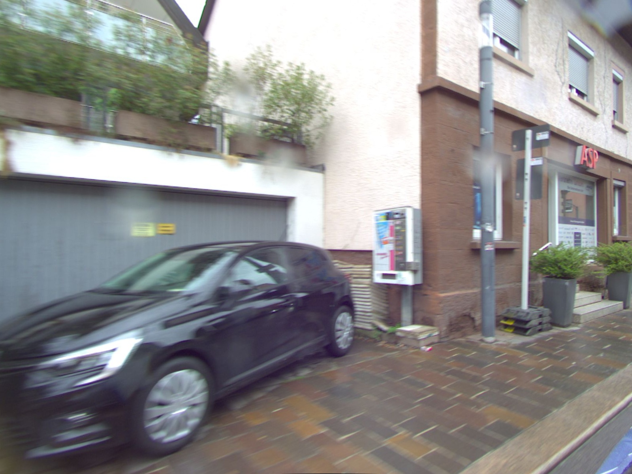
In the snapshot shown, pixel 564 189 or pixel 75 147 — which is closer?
pixel 75 147

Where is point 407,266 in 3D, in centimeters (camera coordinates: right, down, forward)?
(124, 39, 528)

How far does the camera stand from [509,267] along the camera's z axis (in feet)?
21.3

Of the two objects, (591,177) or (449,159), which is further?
(591,177)

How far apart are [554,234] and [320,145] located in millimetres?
4849

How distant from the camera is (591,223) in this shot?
30.8 feet

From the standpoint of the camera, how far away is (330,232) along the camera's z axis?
7332 millimetres

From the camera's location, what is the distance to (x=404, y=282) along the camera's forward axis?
528cm

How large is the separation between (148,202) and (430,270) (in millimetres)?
4196

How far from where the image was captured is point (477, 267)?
5884 mm

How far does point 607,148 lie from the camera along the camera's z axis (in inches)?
364

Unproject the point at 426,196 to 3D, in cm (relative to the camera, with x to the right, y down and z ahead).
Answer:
(159, -56, 556)

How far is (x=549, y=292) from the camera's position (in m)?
6.28

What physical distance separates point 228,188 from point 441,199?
3286mm

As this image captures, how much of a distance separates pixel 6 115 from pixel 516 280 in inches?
297

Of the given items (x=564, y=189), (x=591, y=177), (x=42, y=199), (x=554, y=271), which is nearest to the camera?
(x=42, y=199)

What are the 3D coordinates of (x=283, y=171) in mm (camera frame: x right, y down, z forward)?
(-564, -1117, 6925)

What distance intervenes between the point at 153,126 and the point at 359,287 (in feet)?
12.6

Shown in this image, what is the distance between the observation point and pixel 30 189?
501 centimetres

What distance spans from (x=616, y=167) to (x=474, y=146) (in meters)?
6.51

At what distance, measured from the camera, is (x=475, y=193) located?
5.94 m

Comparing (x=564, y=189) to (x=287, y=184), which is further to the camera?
(x=564, y=189)

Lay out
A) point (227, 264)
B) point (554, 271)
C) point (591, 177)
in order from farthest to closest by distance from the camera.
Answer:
point (591, 177) > point (554, 271) > point (227, 264)
